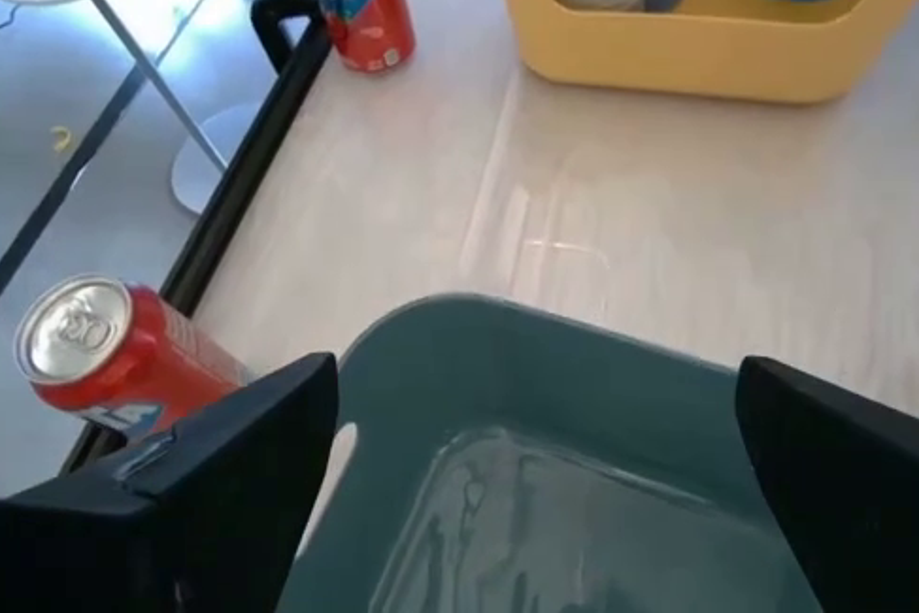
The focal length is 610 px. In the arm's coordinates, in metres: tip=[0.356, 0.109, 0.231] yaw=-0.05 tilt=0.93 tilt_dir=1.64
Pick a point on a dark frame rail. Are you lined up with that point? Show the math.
Dark frame rail: at (240, 180)
Where the gripper would land if lowered straight down: (561, 568)
Offset right in the picture ≈ -0.219 m
Offset up in the picture ≈ 0.269 m
Picture right, in the arm's axes = (cos(yaw), sin(yaw)) = (cos(-0.05), sin(-0.05)) = (0.999, -0.050)
Picture up, in the arm's axes = (-sin(yaw), cos(yaw)) = (0.050, 0.999)
Move = offset right · picture right + offset up · picture up = -0.219 · (0.999, -0.050) + 0.269 · (0.050, 0.999) = (-0.205, 0.280) m
Goal = tip + move = (0.356, 0.109) + (-0.205, 0.280) = (0.151, 0.389) m
Distance to move = √((-0.205)² + 0.280²) = 0.347 m
Lined up (within 0.02 m)? 0.347 ≥ 0.02, so no
